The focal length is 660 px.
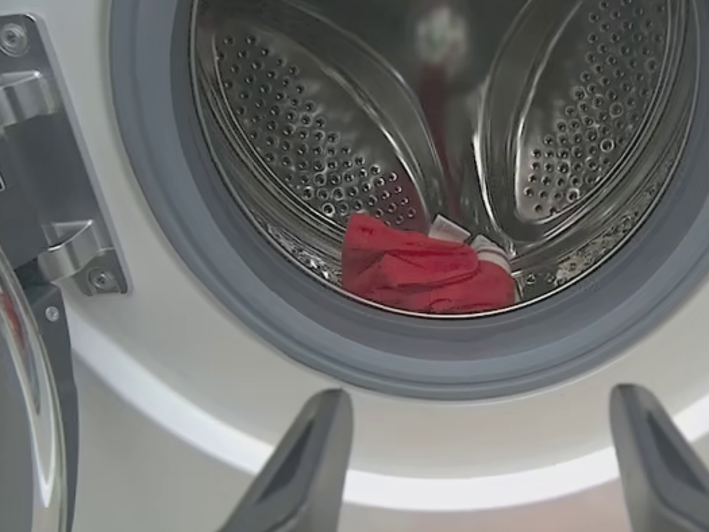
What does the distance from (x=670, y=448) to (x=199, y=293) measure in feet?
1.049

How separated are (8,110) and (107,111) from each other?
0.043 m

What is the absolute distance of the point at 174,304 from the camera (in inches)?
14.82

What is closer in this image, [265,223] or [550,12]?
[265,223]

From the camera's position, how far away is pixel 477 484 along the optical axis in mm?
406

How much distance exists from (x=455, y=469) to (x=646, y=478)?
34.8cm

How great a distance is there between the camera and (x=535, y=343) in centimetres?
37.5

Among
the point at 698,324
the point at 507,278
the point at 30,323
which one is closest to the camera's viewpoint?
the point at 30,323

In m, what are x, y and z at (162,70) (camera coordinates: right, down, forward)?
(-0.086, -0.087, 0.326)

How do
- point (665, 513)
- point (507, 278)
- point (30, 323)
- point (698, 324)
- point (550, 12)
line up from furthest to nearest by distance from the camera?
point (550, 12) → point (507, 278) → point (698, 324) → point (30, 323) → point (665, 513)

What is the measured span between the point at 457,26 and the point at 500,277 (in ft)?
0.956

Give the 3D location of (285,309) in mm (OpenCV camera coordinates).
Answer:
(-37, 26, 374)

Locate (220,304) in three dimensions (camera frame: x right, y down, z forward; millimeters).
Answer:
(-72, 23, 375)

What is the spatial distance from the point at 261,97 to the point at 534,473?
1.346ft

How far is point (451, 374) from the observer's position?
38.1 centimetres

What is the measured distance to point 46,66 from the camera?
1.069 feet

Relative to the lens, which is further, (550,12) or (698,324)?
(550,12)

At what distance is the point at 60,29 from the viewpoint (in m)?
0.324

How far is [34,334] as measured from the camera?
20.5 centimetres

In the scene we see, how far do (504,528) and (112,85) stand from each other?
1.096 feet

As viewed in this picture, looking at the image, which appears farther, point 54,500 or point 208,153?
point 208,153

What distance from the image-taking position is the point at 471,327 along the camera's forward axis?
0.415 metres

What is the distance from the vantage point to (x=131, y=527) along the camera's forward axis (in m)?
0.422
